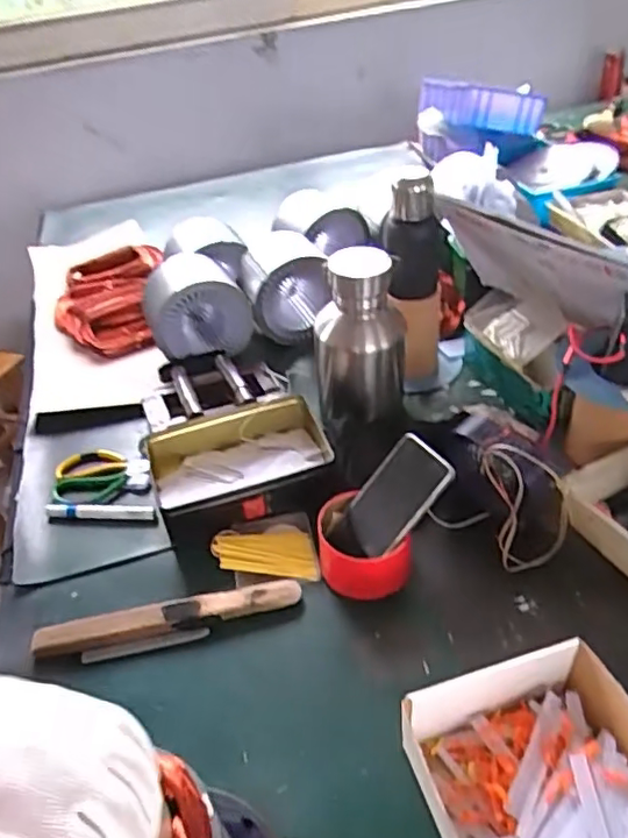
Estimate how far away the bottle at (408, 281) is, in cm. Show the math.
Opposite edges: (403, 177), (426, 386)
Actual size across the line of sight: about 29.4 cm
Size in the image = sqrt((426 - 403)^2 + (386 - 177)^2) = 210 px
Focal length: about 660 px
Distance from the camera = focal length * actual size / size in the image = 660 * 29.4 / 210 = 92.4 cm
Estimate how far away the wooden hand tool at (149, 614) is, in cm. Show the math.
Opposite edges: (30, 647), (302, 590)
Actual size across the line of sight: about 29.5 cm
Size in the image = sqrt((302 - 30)^2 + (647 - 590)^2) = 278 px
Distance from the camera = focal length * actual size / size in the image = 660 * 29.5 / 278 = 70.0 cm
